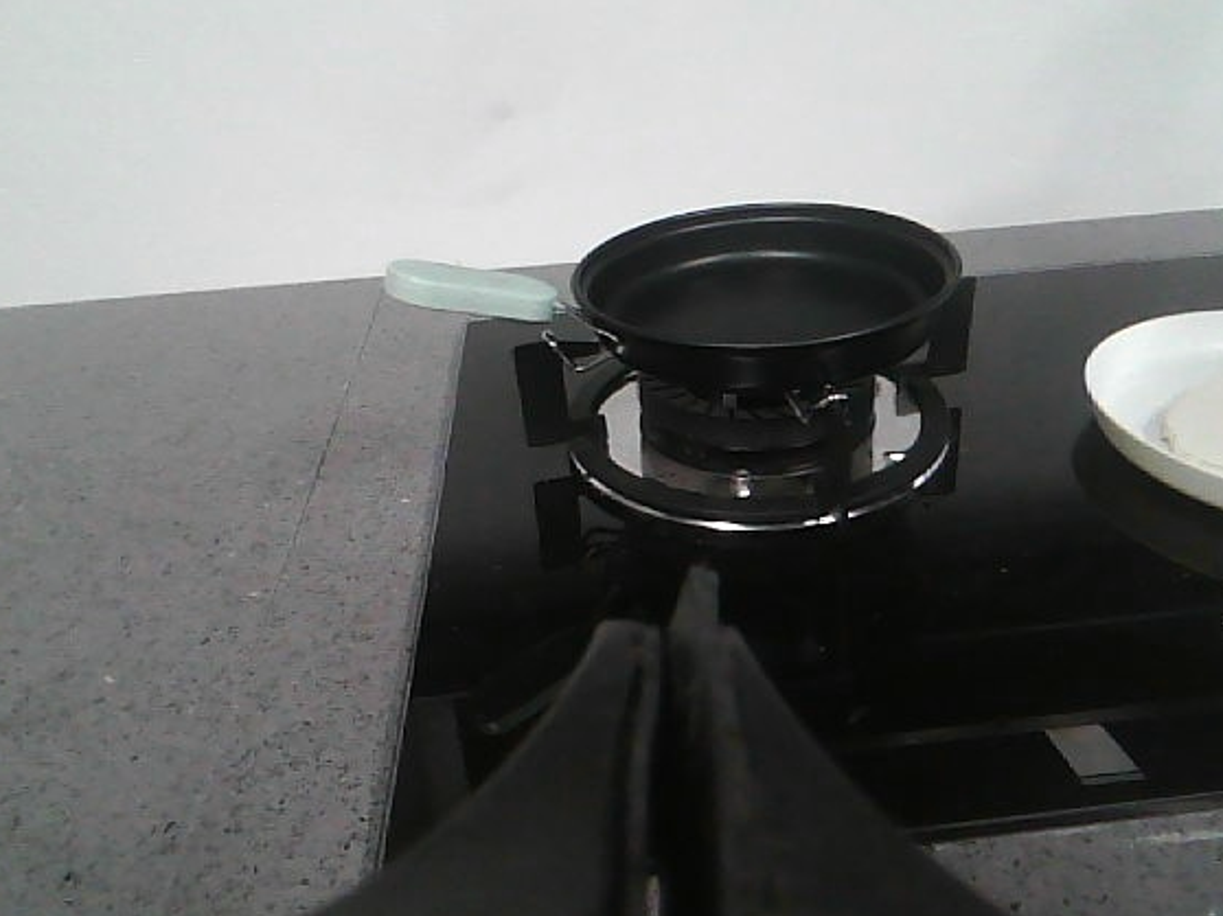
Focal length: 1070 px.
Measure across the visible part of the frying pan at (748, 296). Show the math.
Real size ≈ 20.9 cm
Edges: (402, 298), (950, 298)
Apparent size = 950 − 402 = 548 px
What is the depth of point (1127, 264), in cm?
68.7
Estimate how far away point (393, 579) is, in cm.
43.5
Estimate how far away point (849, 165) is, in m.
0.739
